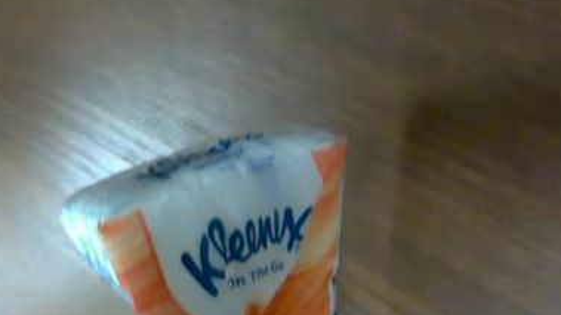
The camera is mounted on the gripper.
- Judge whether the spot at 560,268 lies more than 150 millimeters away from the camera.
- no
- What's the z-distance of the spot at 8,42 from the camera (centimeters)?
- 19.4 centimeters
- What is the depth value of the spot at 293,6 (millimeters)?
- 124 millimeters
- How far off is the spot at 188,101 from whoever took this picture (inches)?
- 5.8 inches
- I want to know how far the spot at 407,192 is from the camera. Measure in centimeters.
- 11.8 centimeters
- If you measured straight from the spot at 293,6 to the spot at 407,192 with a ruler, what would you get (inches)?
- 2.1 inches
